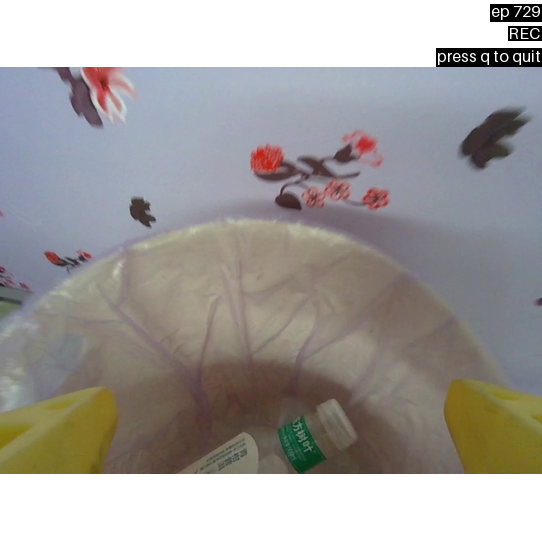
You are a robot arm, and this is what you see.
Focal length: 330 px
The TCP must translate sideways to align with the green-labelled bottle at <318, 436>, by 1.2 inches right.
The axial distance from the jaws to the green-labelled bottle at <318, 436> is 3.7 inches.
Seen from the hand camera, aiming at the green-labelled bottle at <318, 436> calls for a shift down.
